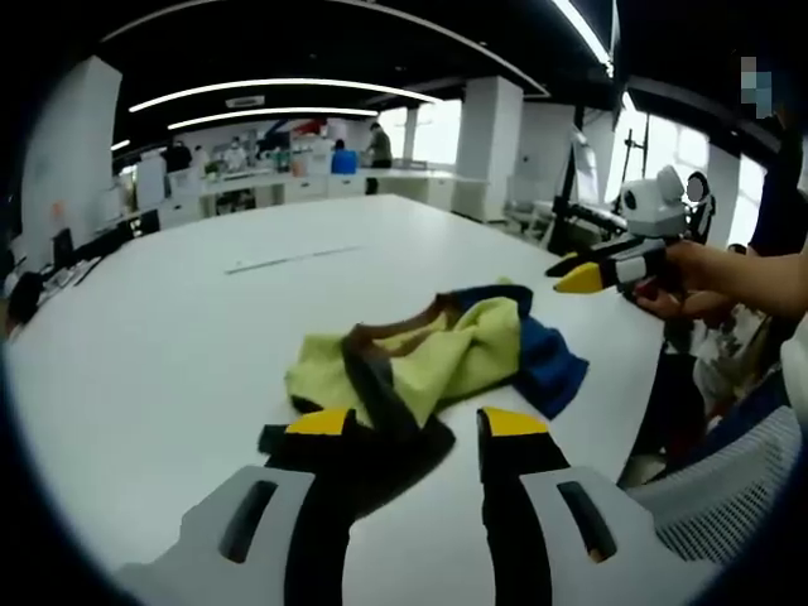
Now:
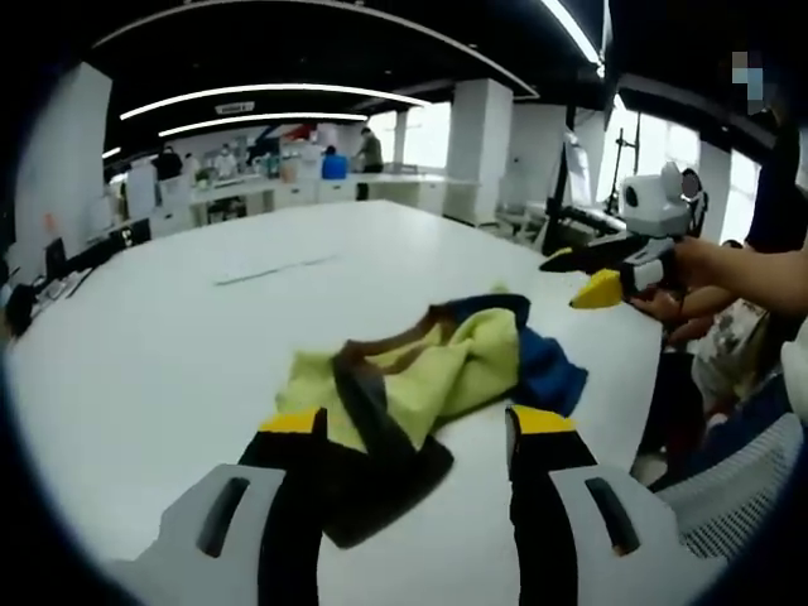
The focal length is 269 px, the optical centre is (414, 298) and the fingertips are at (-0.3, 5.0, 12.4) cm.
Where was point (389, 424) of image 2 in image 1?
[395, 402]
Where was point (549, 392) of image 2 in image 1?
[549, 380]
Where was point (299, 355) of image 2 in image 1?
[309, 338]
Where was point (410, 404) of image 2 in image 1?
[415, 384]
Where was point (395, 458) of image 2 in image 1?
[399, 435]
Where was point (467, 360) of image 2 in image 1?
[471, 345]
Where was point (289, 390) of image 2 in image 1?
[299, 370]
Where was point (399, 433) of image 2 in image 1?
[404, 411]
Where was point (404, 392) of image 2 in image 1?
[410, 373]
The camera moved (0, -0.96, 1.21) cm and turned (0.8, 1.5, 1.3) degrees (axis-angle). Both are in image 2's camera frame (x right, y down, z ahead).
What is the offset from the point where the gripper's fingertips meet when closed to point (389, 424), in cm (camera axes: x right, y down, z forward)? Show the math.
Match in image 1: (395, 402)
Lens distortion: too large to triangulate
Depth ≈ 17.0 cm
Right of the camera ≈ -1.7 cm
Down from the camera ≈ 8.7 cm
Offset = (right, down, depth) − fingertips = (-1.7, 8.7, 17.0) − (-0.3, 5.0, 12.4) = (-1.4, 3.7, 4.6) cm
Between the fingers? no
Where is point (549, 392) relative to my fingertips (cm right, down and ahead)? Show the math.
Match in image 1: (549, 380)
Lens distortion: too large to triangulate
Depth ≈ 21.6 cm
Right of the camera ≈ 12.6 cm
Down from the camera ≈ 8.7 cm
Offset = (right, down, depth) − fingertips = (12.6, 8.7, 21.6) − (-0.3, 5.0, 12.4) = (12.9, 3.7, 9.2) cm
Between the fingers? no
